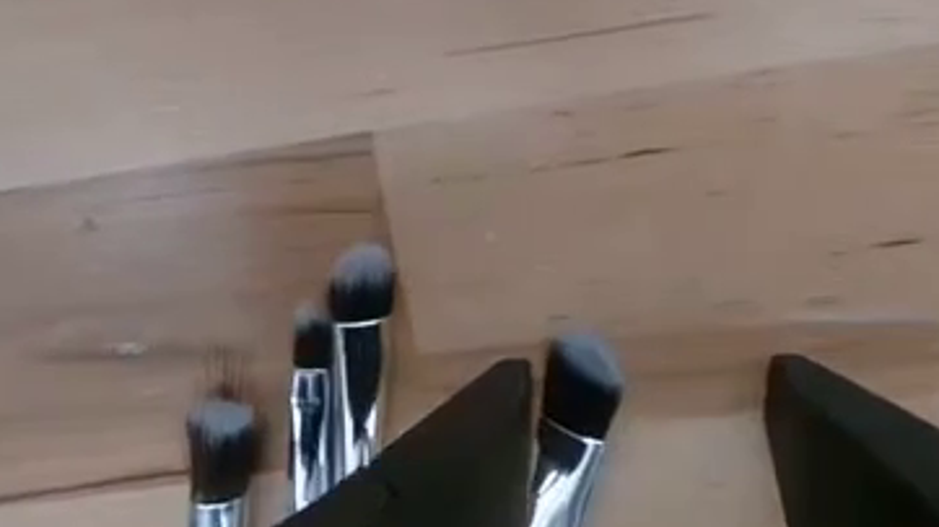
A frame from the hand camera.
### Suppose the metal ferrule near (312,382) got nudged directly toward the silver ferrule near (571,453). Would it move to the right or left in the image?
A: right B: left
A

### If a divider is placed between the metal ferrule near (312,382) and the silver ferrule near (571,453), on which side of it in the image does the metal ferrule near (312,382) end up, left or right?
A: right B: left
B

